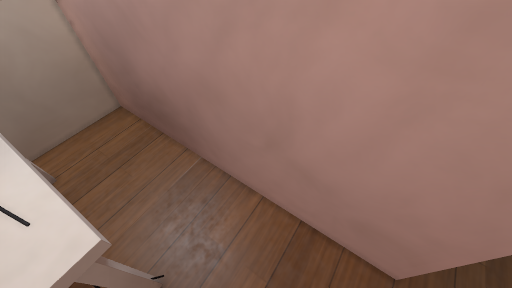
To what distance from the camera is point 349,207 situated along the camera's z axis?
0.959 m

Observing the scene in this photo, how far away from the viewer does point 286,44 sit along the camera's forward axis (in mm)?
612

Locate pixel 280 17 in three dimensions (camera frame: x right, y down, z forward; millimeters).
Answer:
(65, -338, 571)

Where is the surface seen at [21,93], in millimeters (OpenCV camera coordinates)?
(-1475, -318, 1343)

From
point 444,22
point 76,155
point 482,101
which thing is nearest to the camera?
point 444,22

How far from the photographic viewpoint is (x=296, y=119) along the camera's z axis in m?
0.786

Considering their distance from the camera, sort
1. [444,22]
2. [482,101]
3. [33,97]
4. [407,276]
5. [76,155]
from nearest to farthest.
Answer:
[444,22] → [482,101] → [407,276] → [33,97] → [76,155]

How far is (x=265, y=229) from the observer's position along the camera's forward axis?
4.263ft

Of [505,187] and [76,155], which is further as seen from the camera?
[76,155]

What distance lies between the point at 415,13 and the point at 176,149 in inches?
61.99

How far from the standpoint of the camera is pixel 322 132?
755mm

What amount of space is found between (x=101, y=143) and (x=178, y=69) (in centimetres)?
112.4

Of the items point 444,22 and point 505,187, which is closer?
point 444,22

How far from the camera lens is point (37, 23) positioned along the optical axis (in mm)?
1263

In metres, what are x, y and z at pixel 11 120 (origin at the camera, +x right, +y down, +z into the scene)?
(-1.559, -0.150, 1.362)

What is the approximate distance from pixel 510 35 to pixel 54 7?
2.001 meters

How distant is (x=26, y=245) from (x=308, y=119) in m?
0.885

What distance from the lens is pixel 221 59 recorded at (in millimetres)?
804

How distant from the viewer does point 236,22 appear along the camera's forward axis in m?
0.659

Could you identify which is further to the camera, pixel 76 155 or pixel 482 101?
pixel 76 155

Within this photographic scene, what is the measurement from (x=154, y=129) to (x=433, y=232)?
1.844 metres

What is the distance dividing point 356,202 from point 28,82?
2016 millimetres

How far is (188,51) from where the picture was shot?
0.883 metres
